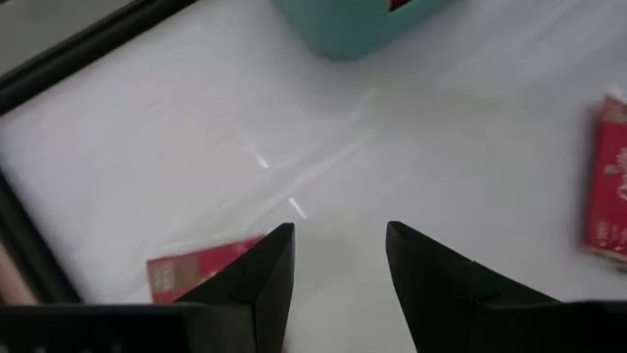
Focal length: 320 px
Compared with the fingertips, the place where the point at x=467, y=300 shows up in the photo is lower.
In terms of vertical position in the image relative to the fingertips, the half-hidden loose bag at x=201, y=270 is further down.
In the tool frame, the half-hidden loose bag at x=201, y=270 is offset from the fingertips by 104 millimeters left, 102 millimeters down and 120 millimeters forward.
